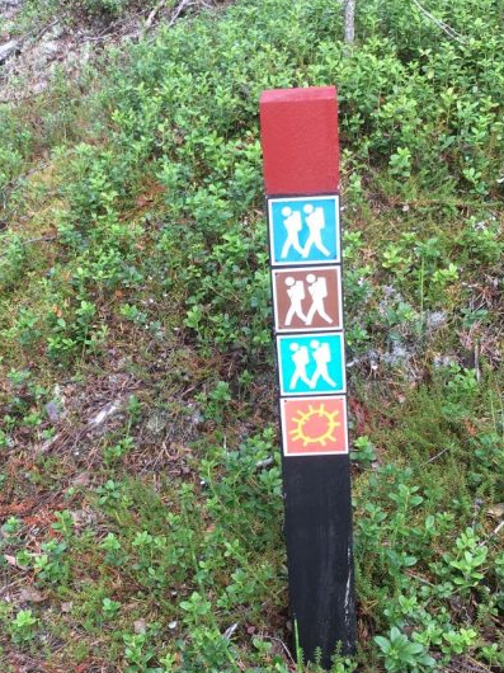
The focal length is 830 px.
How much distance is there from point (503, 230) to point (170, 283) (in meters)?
1.92

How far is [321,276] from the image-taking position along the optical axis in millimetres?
2773

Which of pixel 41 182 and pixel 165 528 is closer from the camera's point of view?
pixel 165 528

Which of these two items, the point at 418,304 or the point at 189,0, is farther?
the point at 189,0

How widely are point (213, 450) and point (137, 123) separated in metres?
2.92

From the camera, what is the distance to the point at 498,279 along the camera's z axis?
15.1 ft

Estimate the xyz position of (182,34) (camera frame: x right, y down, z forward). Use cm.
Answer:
(-58, -248, 687)

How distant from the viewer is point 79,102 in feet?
23.6

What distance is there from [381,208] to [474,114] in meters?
0.80

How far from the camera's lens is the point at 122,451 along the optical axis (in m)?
4.39

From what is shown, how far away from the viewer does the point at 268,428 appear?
416 cm

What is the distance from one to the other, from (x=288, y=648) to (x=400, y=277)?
210 centimetres

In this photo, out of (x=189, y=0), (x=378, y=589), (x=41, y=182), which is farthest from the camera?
(x=189, y=0)

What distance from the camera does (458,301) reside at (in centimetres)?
451

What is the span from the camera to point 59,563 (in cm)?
390

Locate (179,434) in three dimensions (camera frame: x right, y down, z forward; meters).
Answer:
(-0.40, 0.54, 4.46)

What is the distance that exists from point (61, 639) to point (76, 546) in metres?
0.46

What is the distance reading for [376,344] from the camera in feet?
14.6

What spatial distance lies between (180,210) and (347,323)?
1.47 metres

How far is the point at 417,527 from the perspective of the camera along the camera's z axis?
3545 millimetres

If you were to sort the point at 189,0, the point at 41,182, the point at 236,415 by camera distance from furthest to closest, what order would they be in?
the point at 189,0 > the point at 41,182 > the point at 236,415

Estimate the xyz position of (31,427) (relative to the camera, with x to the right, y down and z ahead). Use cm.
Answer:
(-129, 53, 474)
